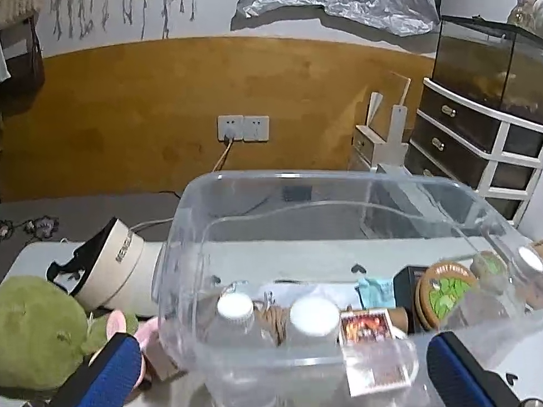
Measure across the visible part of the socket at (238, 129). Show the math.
True span ≈ 17.2 cm
Endpoints: (216, 129), (269, 129)
Span in pixels = 269 − 216 = 53 px
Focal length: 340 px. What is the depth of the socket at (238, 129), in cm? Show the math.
Depth = focal length × true span ÷ span in pixels = 340 × 17.2 ÷ 53 = 110.3 cm
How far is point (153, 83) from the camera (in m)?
0.95
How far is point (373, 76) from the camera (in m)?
1.01
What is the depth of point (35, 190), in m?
1.08
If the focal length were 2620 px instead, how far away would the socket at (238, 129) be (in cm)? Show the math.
Depth = focal length × true span ÷ span in pixels = 2620 × 17.2 ÷ 53 = 850.3 cm
